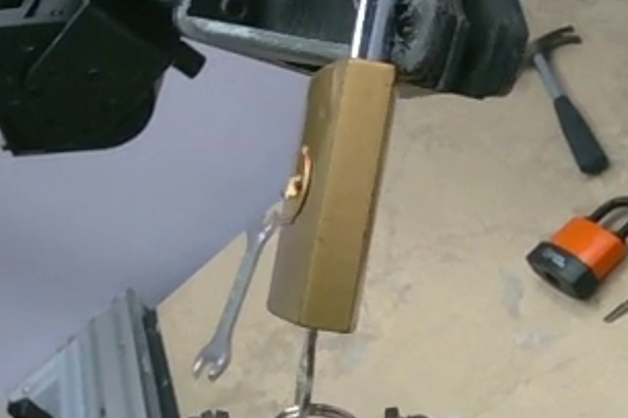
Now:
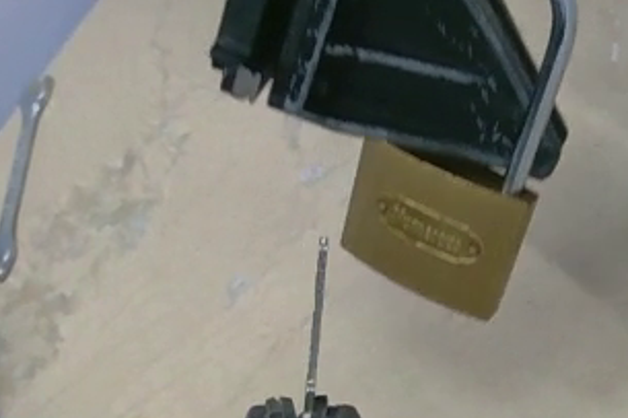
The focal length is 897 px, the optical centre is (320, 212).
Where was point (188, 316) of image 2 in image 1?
out of view
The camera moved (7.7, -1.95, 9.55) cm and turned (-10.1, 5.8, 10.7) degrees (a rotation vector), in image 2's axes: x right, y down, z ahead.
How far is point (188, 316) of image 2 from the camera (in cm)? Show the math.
Same point in image 1: out of view, so can't triangulate
Estimated depth ~ 47.3 cm
